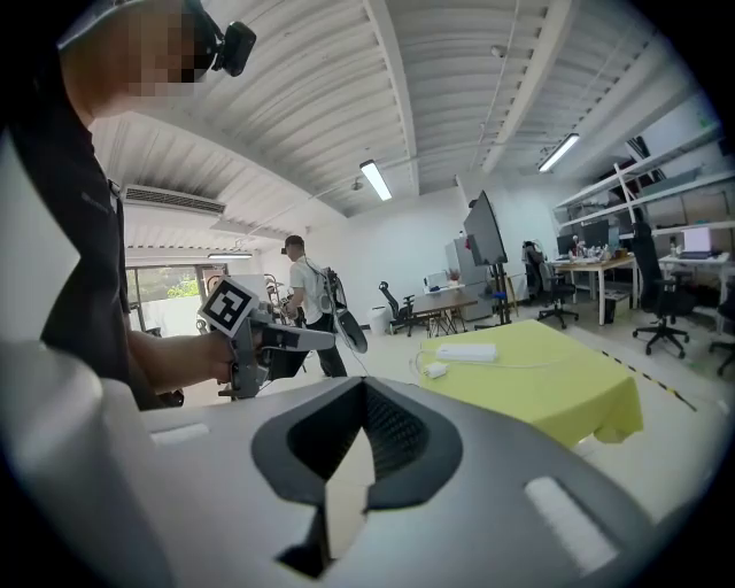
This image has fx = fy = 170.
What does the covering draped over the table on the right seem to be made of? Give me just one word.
Fabric

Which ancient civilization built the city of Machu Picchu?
Machu Picchu was built by the Inca.

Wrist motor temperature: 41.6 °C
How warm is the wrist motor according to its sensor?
The wrist motor is at 41.6 °C.

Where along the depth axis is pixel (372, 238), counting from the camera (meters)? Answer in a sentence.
Pixel (372, 238) is at a depth of 3.80 metres.

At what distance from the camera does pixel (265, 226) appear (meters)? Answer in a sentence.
The camera is separated from pixel (265, 226) by 3.54 metres.

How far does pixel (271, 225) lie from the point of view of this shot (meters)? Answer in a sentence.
The camera sees pixel (271, 225) at a depth of 3.58 metres.

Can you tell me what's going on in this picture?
In a bright white workshop or office, one person holds a gripper device with a black-and-white marker on it while another person wearing a backpack stands farther back, with desks, chairs and a yellow-covered table around them.

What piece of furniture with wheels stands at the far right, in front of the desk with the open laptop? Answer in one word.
Chair

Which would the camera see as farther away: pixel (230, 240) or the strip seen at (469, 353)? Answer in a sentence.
Of the pair pixel (230, 240) and the strip seen at (469, 353), the one farther out is pixel (230, 240).

